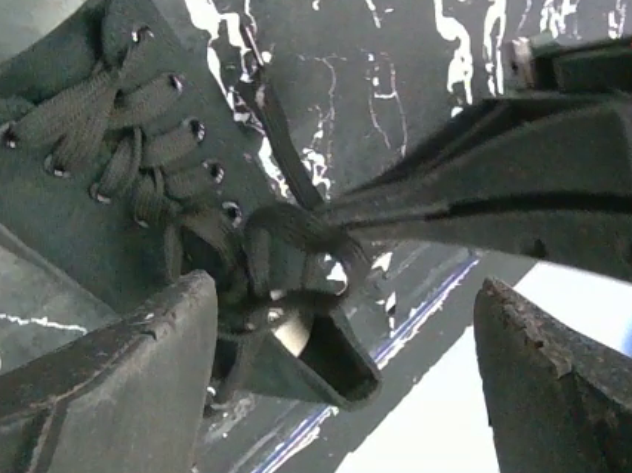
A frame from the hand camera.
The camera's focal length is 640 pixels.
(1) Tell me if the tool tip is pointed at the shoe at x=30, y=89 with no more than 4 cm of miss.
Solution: Nope.
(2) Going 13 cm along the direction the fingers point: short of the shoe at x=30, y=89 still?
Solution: Nope.
